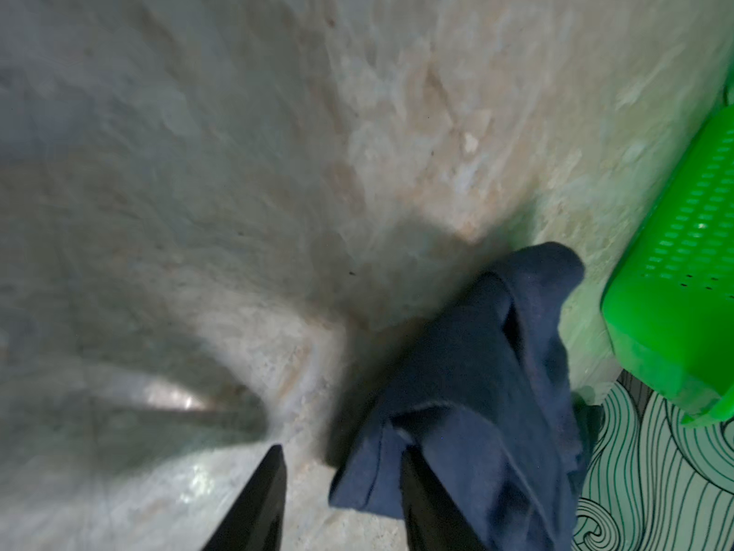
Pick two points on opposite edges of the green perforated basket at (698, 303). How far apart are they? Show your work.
True size ~ 25.0 cm
Edge pixels: (697, 136), (697, 424)
Apparent size = 424 - 136 = 288 px
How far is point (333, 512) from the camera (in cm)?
14.4
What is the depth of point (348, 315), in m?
0.101
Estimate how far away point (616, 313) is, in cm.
27.6
